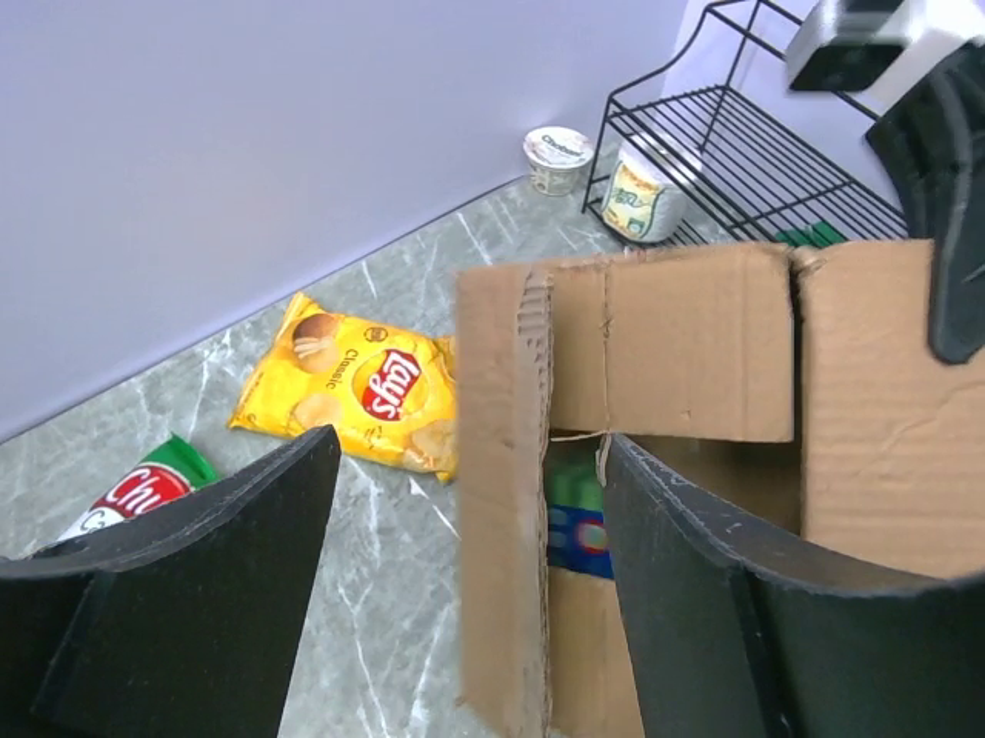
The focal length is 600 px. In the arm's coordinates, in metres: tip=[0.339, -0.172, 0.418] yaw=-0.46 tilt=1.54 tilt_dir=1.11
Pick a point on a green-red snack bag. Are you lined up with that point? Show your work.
Green-red snack bag: pixel (173, 469)
Spot straight below the gripper: (462, 709)
Offset right in the image ≈ -0.248 m
Offset up in the image ≈ 0.157 m
Image right, in the arm's axes = (cos(yaw), sin(yaw)) = (cos(-0.46), sin(-0.46)) = (0.896, -0.444)
Image up, in the arm's axes = (-sin(yaw), cos(yaw)) = (0.444, 0.896)
Move = offset right · image right + offset up · image up = -0.248 · (0.896, -0.444) + 0.157 · (0.444, 0.896) = (-0.153, 0.251) m
Goal = tip + move = (0.339, -0.172) + (-0.153, 0.251) = (0.186, 0.079) m
Length of the move = √((-0.153)² + 0.251²) = 0.294 m
Lined up (within 0.02 m)? 0.294 ≥ 0.02, so no
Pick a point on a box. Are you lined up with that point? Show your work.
Box: pixel (771, 368)
Spot straight below the gripper: (462, 709)
Offset right in the image ≈ 0.125 m
Offset up in the image ≈ 0.080 m
Image right, in the arm's axes = (cos(yaw), sin(yaw)) = (cos(-0.46), sin(-0.46)) = (0.896, -0.444)
Image up, in the arm's axes = (-sin(yaw), cos(yaw)) = (0.444, 0.896)
Move = offset right · image right + offset up · image up = 0.125 · (0.896, -0.444) + 0.080 · (0.444, 0.896) = (0.148, 0.016) m
Goal = tip + move = (0.339, -0.172) + (0.148, 0.016) = (0.487, -0.156) m
Length of the move = √(0.148² + 0.016²) = 0.149 m
Lined up (within 0.02 m)? 0.149 ≥ 0.02, so no
